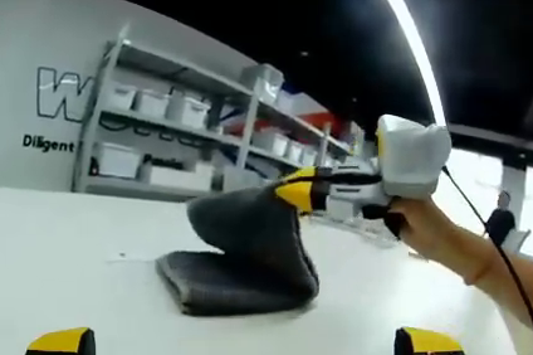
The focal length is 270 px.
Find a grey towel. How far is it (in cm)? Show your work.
Position in the image: (264, 273)
Opposite edges: (157, 266), (301, 244)
Size in the image = √((301 − 157)² + (266 − 244)²) = 146 px
Physical size ≈ 19.9 cm
Distance from the camera = focal length × physical size ÷ size in the image = 270 × 19.9 ÷ 146 = 36.8 cm
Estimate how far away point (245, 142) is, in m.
2.63
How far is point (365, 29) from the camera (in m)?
2.30
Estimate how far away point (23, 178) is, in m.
1.77
